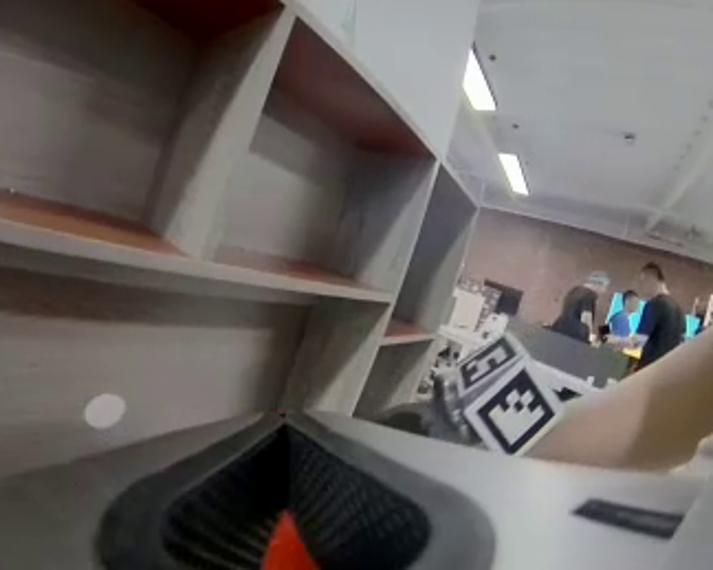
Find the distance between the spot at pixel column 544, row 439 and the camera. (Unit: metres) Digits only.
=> 0.264
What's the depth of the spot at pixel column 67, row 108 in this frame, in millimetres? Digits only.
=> 181
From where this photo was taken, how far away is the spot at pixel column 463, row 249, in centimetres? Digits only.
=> 67.4
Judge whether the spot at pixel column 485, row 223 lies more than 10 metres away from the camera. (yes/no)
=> No.
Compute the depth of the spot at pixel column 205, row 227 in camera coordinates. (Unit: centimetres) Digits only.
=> 20.8
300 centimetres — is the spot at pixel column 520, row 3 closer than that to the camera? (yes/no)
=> Yes.
